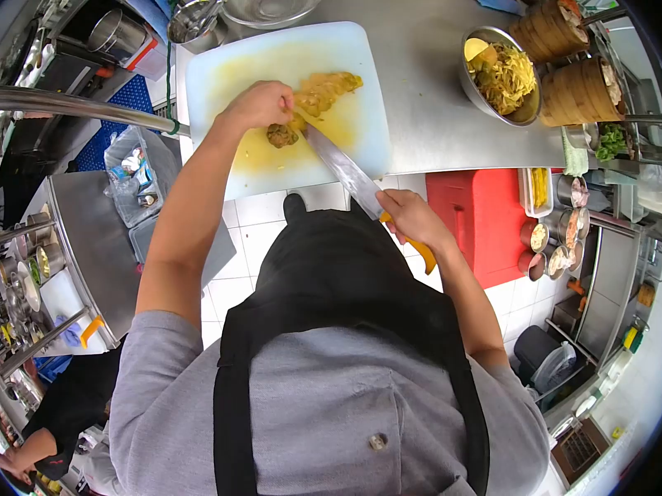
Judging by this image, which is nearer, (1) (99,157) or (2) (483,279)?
(2) (483,279)

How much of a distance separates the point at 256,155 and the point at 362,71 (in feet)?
0.873

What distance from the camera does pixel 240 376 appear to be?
0.572 ft

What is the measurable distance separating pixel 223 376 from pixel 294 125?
416 mm

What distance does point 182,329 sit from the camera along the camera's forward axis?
208 mm

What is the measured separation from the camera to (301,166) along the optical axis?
0.453 m

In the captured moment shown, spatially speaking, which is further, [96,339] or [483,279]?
[483,279]

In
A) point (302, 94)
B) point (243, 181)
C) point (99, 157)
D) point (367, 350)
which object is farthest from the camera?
point (99, 157)

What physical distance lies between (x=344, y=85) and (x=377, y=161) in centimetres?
16.1

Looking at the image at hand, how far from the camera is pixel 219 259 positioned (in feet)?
3.793

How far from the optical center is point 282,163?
44.9cm

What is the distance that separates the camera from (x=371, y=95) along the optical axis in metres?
0.420

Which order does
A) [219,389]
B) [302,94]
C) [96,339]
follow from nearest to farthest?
[219,389], [302,94], [96,339]

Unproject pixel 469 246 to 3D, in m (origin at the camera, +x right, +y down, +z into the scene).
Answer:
(0.544, 0.001, 0.889)

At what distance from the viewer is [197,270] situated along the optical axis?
293mm

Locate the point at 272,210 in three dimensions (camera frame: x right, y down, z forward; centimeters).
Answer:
(-30.8, -20.1, 131.4)

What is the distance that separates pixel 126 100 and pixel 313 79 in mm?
1667

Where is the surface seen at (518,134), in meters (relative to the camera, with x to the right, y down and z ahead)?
(0.481, -0.276, 0.462)

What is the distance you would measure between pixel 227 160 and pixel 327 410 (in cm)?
31.3

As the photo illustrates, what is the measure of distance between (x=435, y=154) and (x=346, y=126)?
0.199m

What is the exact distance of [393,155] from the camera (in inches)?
19.20

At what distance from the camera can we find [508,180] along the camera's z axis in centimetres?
74.8

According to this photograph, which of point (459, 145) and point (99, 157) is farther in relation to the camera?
point (99, 157)
